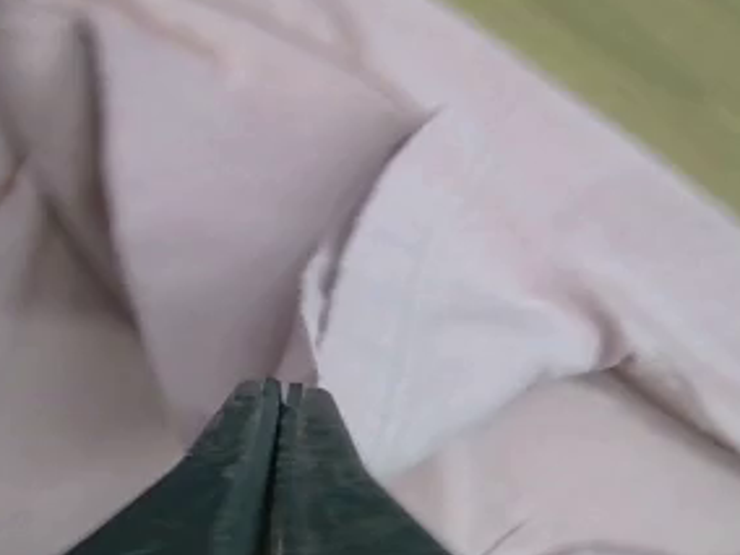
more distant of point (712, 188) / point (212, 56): Point (712, 188).
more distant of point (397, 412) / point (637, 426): Point (637, 426).
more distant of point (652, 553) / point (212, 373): Point (652, 553).
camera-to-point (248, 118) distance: 27 cm.
